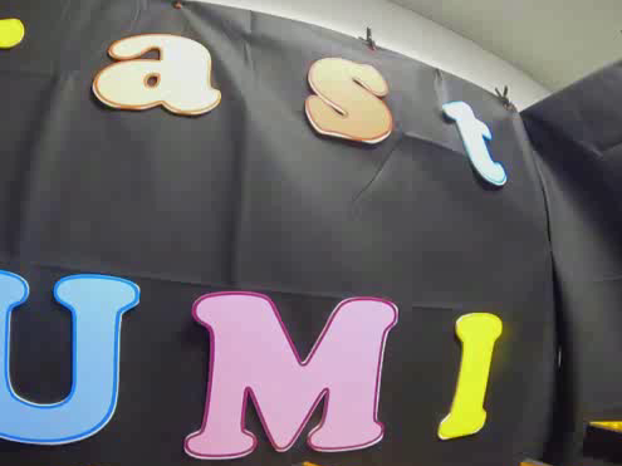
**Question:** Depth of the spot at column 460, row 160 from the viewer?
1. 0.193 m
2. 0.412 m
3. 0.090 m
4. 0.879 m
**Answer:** 4.

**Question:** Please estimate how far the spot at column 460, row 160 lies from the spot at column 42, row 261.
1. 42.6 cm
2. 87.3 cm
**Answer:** 2.

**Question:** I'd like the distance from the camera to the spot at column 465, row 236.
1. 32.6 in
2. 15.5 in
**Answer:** 1.

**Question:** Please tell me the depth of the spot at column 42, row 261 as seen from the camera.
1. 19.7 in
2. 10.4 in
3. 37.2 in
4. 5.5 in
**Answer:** 1.

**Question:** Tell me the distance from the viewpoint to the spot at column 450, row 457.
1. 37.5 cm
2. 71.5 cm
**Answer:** 2.

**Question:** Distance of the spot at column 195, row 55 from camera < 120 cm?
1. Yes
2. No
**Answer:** 1.

